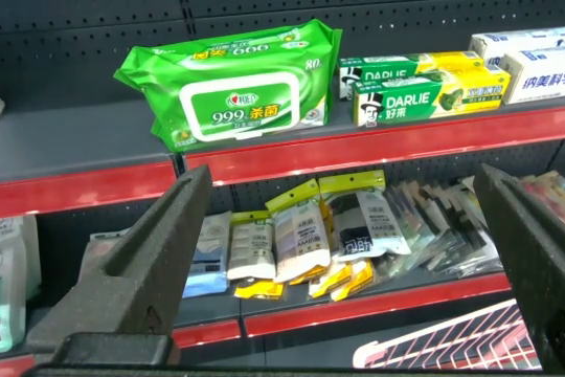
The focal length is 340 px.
Question: Do you know how wide the green wipes pack near x=238, y=87 is? Measure in cm.
Answer: Measured across, the green wipes pack near x=238, y=87 comes to 10.9 centimetres.

Question: What's the biggest dimension of the green wipes pack near x=238, y=87? Measure in cm.
Answer: A ruler laid along the green wipes pack near x=238, y=87 would read about 18.9 centimetres.

Question: Let me know the depth of the green wipes pack near x=238, y=87. Measure in cm.
Answer: The distance from the camera to the green wipes pack near x=238, y=87 comes out to 34.5 centimetres.

